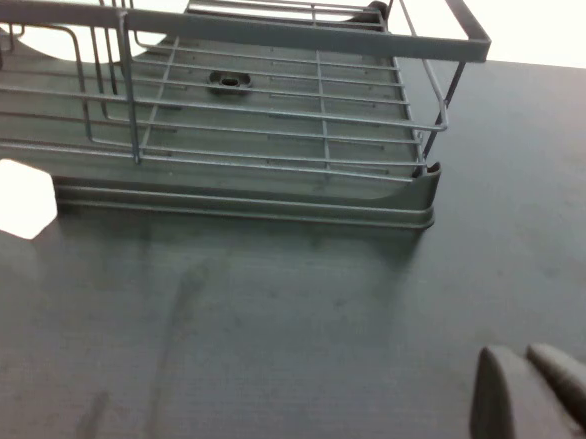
[INFO] closer: the surface at (281, 165) or the surface at (67, 359): The surface at (67, 359)
[INFO] nearer the camera, the surface at (294, 203) or the surface at (200, 33): The surface at (200, 33)
[INFO] the surface at (281, 165) to the surface at (294, 203) dist: 37mm
[INFO] nearer to lens (the surface at (15, 62) / the surface at (282, 216)): The surface at (282, 216)
